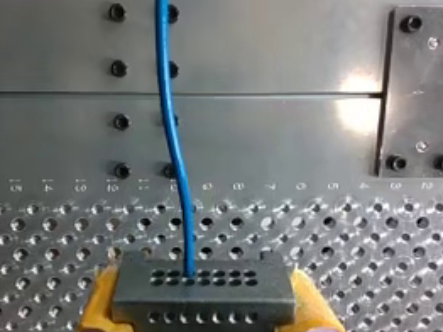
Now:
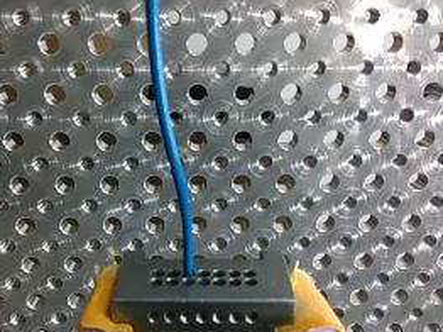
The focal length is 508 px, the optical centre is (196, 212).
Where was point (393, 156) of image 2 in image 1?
hidden
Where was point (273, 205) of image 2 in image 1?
hidden
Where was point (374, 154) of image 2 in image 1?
hidden
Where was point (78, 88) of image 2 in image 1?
[98, 250]
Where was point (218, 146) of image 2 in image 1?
hidden
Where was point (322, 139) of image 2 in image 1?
hidden
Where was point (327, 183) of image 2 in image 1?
hidden
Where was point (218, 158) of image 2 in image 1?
hidden
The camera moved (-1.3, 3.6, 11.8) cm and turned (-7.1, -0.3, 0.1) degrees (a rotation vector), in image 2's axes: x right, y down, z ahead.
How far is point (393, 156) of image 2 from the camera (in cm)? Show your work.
Same point in image 1: hidden, so can't triangulate
Depth ≈ 22.8 cm
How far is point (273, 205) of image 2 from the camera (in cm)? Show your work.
Same point in image 1: hidden, so can't triangulate
Depth ≈ 23.6 cm
